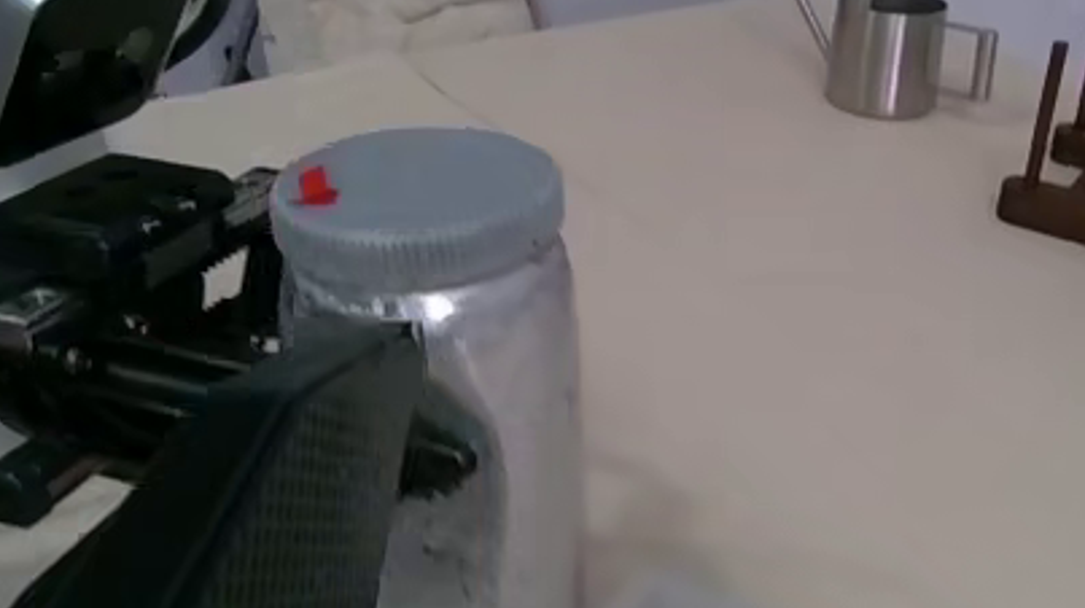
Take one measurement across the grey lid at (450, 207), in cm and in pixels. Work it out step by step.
Real span ≈ 4.9 cm
Endpoints: (272, 220), (562, 199)
Apparent span = √((562 − 272)² + (220 − 199)²) = 291 px
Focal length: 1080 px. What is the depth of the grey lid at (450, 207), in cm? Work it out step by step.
Depth = focal length × real span ÷ apparent span = 1080 × 4.9 ÷ 291 = 18.2 cm
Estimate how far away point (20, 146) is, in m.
0.196
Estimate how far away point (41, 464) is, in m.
0.193
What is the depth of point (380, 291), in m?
0.179
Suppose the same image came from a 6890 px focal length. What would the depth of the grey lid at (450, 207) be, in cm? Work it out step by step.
Depth = focal length × real span ÷ apparent span = 6890 × 4.9 ÷ 291 = 116.0 cm
